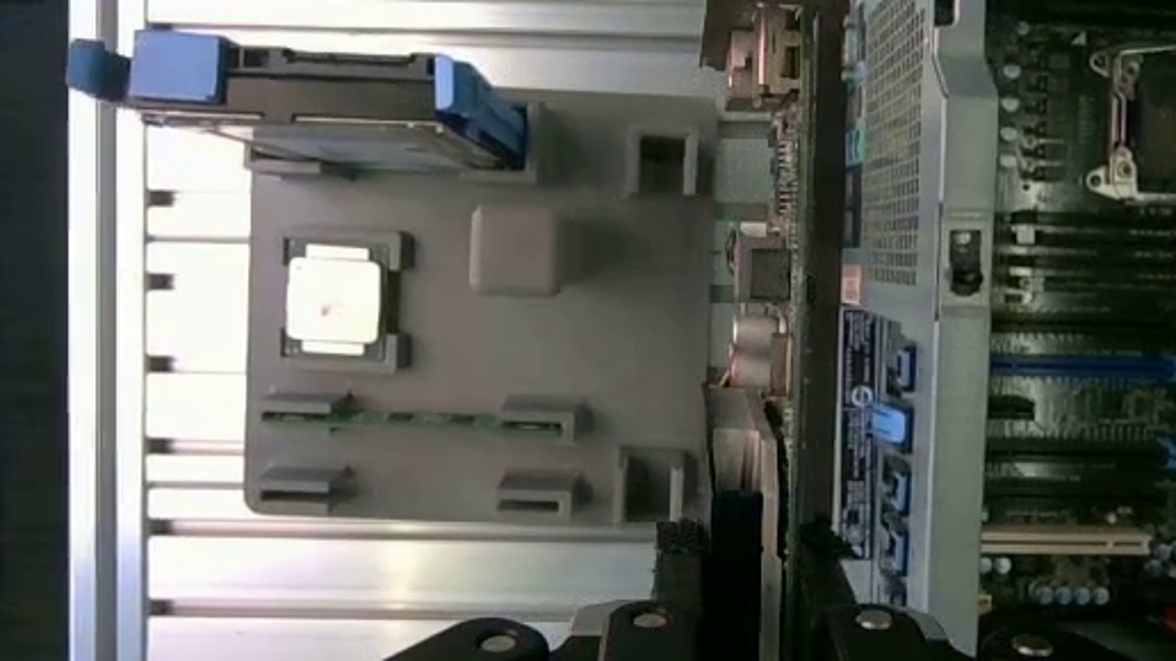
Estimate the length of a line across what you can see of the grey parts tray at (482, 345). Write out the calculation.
Real span ≈ 21.6 cm
Opposite edges: (251, 302), (707, 314)
Span in the image = √((707 - 251)² + (314 - 302)²) = 456 px
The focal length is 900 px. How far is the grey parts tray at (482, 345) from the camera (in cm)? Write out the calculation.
Depth = focal length · real span / span in the image = 900 · 21.6 / 456 = 42.6 cm
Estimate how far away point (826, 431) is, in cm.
42.4
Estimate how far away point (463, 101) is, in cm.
27.6
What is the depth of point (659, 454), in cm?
41.9
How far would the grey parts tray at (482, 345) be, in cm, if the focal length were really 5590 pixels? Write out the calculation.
Depth = focal length · real span / span in the image = 5590 · 21.6 / 456 = 264.8 cm
